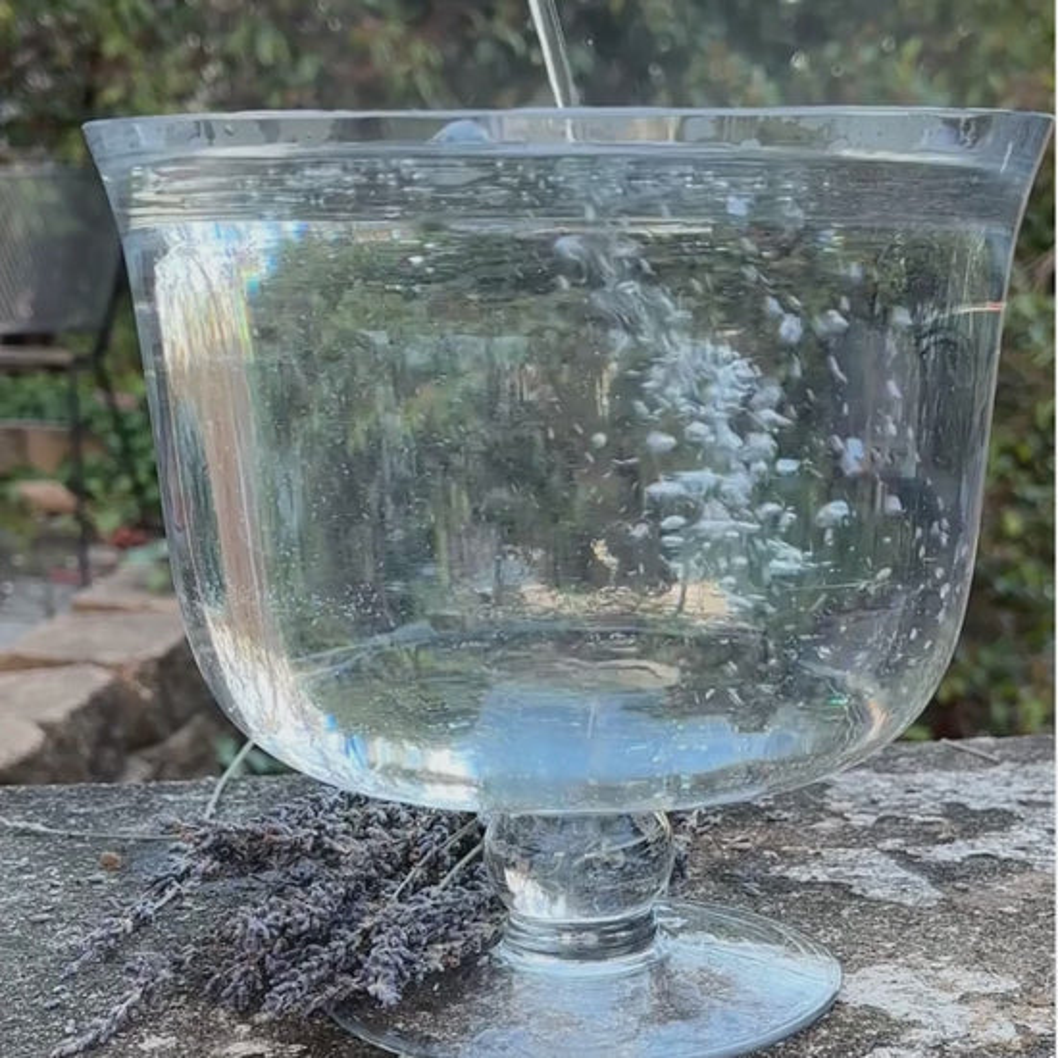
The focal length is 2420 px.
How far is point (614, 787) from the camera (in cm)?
53.3
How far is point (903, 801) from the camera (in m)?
0.698
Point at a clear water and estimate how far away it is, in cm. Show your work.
Pixel: (574, 460)
Edge pixels: (166, 453), (982, 468)
Size in pixels = sqrt((982 - 166)^2 + (468 - 453)^2) = 816 px
Physical size: about 18.0 cm
Distance from the camera = focal length * physical size / size in pixels = 2420 * 18.0 / 816 = 53.4 cm
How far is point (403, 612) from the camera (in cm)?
53.5
